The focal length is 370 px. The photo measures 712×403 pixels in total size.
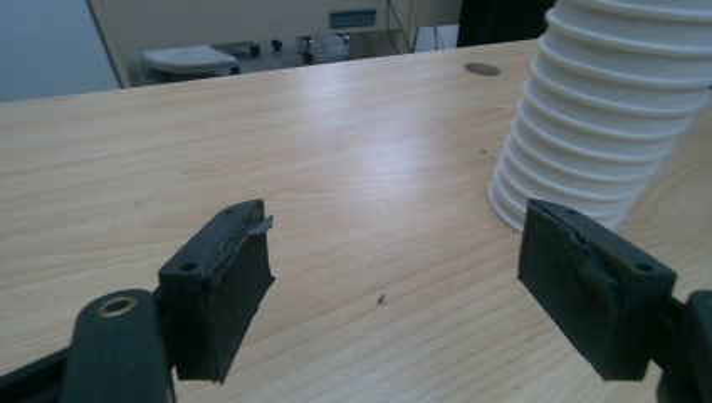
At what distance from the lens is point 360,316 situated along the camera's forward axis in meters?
0.19

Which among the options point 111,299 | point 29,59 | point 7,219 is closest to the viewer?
point 111,299

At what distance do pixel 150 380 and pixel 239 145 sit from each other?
0.931ft

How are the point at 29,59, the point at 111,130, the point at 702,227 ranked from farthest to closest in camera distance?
the point at 29,59, the point at 111,130, the point at 702,227

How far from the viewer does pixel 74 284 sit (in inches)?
7.72

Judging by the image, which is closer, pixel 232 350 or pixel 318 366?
pixel 232 350

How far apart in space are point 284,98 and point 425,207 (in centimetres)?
21.3

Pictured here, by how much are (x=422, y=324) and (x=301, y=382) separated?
0.07m

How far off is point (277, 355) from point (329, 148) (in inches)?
7.32

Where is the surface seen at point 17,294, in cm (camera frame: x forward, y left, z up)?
(18.9, 17.7, -4.9)

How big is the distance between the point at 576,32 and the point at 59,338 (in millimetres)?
288

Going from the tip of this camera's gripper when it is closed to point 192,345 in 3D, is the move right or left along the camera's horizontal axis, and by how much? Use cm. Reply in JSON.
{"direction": "left", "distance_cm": 4.1}

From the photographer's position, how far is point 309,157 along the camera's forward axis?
0.999 ft

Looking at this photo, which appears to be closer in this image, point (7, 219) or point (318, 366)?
point (318, 366)

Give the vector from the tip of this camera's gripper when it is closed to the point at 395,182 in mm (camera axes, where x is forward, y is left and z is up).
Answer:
(170, -21, 23)

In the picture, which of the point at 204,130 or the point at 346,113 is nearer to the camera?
the point at 204,130

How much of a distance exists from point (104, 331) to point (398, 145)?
0.29 m

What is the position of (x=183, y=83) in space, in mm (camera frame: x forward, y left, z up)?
(407, 194, 133)

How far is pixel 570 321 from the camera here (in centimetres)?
7.9

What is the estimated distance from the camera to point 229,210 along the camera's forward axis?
0.09 m

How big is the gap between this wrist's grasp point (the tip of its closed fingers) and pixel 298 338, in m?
0.10

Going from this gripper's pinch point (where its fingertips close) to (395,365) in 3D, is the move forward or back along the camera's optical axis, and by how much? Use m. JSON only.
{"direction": "forward", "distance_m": 0.059}

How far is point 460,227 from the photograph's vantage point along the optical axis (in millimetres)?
248

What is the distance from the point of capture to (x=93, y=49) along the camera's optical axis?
1.17m

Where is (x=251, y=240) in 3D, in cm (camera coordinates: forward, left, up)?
(8.4, 2.4, -0.9)

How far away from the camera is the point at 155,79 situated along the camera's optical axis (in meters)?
1.79

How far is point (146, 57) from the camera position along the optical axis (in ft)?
5.63
